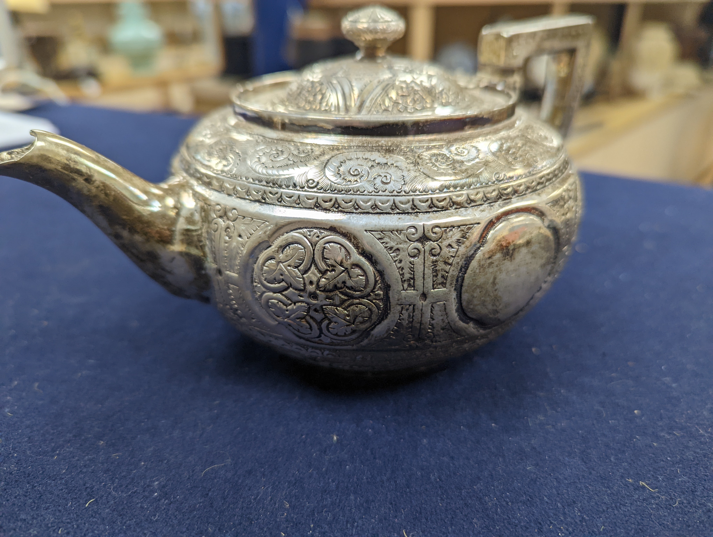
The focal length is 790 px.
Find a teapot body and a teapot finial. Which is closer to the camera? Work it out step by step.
Teapot body: at (381, 235), depth ~ 24.0 cm
Teapot finial: at (373, 29), depth ~ 27.2 cm
Depths: 24.0 < 27.2
Answer: teapot body
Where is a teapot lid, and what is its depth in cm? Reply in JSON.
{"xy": [371, 89], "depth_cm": 26.6}
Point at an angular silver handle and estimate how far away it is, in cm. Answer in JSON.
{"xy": [535, 42], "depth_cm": 29.9}
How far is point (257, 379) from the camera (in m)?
0.295
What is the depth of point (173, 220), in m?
0.262
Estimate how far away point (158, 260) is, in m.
0.267
